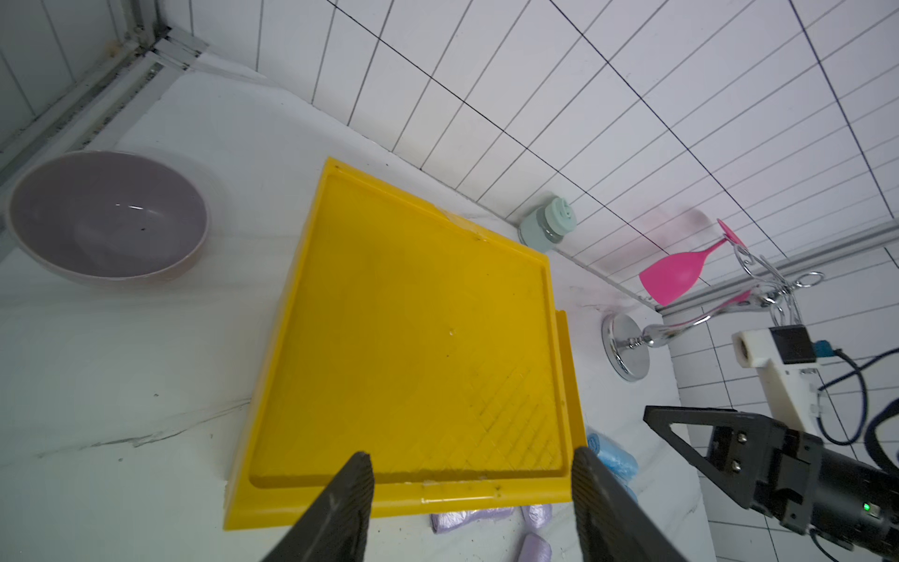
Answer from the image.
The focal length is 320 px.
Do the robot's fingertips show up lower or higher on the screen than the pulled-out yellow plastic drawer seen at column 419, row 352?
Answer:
lower
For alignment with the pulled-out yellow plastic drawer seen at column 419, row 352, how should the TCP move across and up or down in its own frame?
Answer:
2.7 cm left, 3.4 cm down
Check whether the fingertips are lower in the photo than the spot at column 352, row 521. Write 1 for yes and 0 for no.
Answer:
0
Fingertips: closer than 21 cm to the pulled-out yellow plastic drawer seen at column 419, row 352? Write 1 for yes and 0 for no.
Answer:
1
